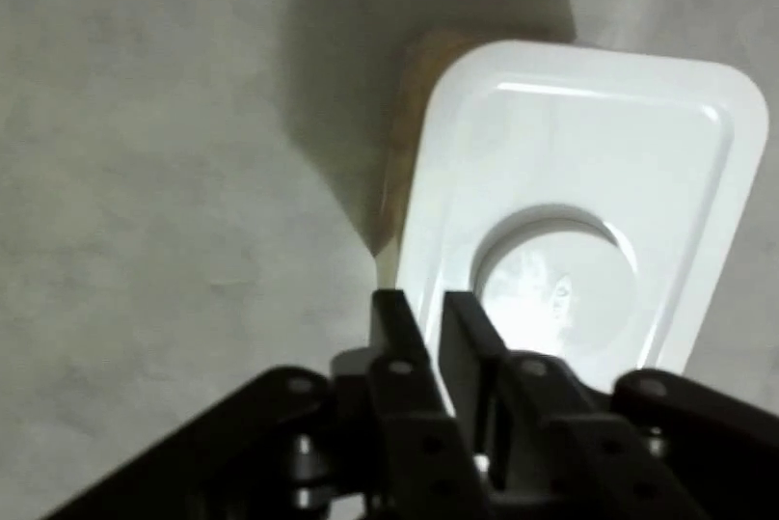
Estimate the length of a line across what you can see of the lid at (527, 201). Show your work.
True span ≈ 10.7 cm
Endpoints: (412, 180), (732, 240)
Span in the image = sqrt((732 - 412)^2 + (240 - 180)^2) = 326 px
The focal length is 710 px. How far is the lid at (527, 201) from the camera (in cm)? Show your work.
Depth = focal length * true span / span in the image = 710 * 10.7 / 326 = 23.3 cm
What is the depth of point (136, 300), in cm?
44.4
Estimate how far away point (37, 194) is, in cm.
41.8
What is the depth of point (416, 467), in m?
0.09
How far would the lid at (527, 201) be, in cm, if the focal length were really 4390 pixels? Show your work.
Depth = focal length * true span / span in the image = 4390 * 10.7 / 326 = 144.1 cm
